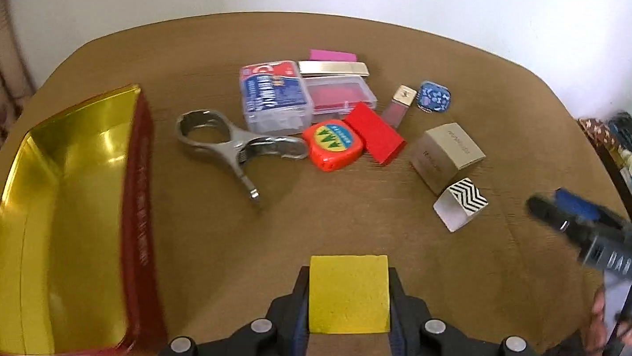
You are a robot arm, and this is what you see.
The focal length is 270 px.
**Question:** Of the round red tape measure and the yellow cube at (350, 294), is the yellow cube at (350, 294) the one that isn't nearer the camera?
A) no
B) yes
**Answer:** A

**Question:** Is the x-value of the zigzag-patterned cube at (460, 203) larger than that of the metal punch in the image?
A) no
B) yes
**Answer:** B

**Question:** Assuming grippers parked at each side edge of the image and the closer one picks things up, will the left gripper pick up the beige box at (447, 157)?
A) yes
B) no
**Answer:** B

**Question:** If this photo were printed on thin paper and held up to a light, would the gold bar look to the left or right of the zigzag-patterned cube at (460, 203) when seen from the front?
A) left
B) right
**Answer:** A

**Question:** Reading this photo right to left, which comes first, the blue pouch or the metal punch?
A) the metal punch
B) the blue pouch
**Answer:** B

